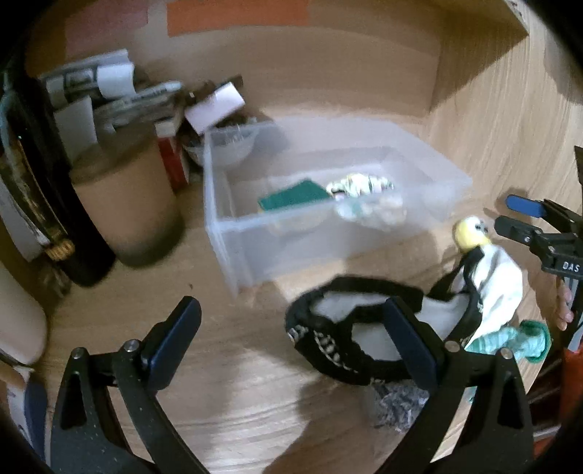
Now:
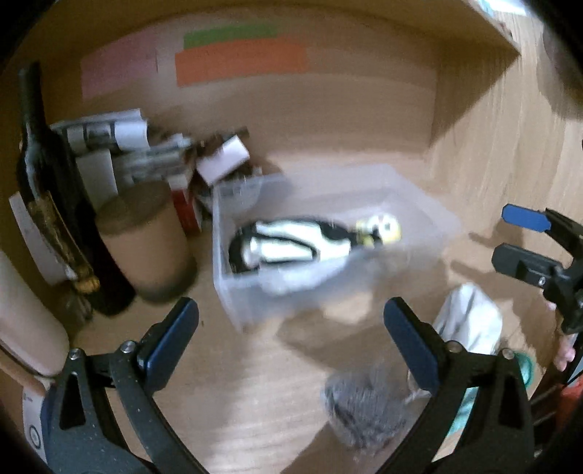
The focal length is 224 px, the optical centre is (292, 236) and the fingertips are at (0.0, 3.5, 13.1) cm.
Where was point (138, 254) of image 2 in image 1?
[116, 205]
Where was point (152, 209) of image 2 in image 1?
[132, 150]
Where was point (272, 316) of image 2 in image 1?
[272, 274]
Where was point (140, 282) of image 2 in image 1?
[119, 241]
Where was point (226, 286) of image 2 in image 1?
[221, 229]
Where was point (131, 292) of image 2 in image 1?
[112, 258]
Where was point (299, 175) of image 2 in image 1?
[297, 126]
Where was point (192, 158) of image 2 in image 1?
[181, 106]
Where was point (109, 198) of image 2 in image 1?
[86, 147]
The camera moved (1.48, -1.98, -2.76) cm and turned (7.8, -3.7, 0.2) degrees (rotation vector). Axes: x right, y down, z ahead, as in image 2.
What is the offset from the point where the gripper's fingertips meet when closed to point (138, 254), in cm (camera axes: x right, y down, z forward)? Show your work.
In image 1: (116, 205)
Lens distortion: too large to triangulate
Depth by eye ≈ 16.3 cm
Right of the camera ≈ -13.5 cm
Down from the camera ≈ 1.6 cm
From the fingertips = (right, down, depth) − fingertips = (-13.5, 1.6, 16.3) − (0.0, 3.5, 13.1) = (-13.5, -1.9, 3.2) cm
Between the fingers? no
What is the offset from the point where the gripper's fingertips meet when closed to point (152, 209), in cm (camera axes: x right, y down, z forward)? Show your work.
In image 1: (132, 150)
Lens distortion: too large to triangulate
Depth by eye ≈ 16.0 cm
Right of the camera ≈ -11.7 cm
Down from the camera ≈ -2.3 cm
From the fingertips = (right, down, depth) − fingertips = (-11.7, -2.3, 16.0) − (0.0, 3.5, 13.1) = (-11.7, -5.8, 2.9) cm
Between the fingers? no
